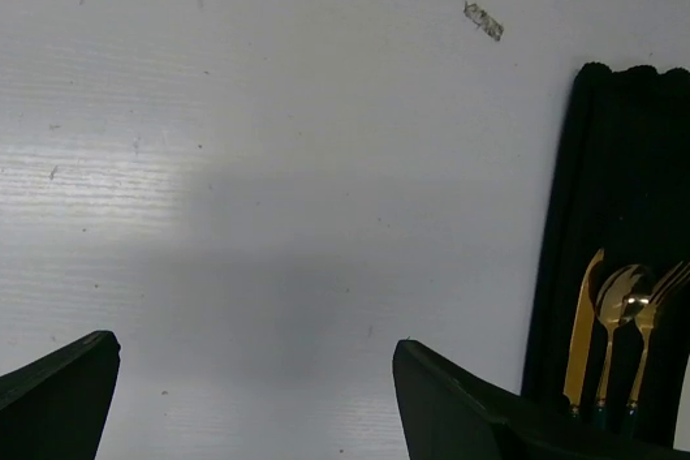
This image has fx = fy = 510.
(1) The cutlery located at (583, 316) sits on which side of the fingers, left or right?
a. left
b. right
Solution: b
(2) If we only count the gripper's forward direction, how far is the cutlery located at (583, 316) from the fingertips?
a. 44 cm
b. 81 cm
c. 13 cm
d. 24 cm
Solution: c
